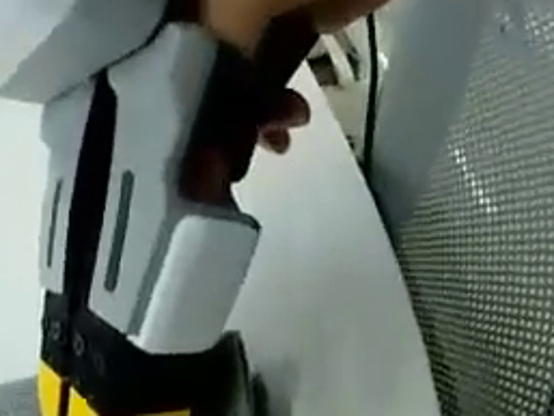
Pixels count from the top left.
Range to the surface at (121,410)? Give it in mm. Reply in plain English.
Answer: Roughly 92 mm.
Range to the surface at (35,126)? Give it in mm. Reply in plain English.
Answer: Roughly 400 mm.
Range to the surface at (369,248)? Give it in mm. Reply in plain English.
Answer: Roughly 197 mm.
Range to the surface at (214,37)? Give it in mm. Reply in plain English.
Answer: Roughly 87 mm.
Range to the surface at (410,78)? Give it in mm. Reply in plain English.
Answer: Roughly 219 mm.
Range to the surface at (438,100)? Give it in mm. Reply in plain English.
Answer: Roughly 199 mm.
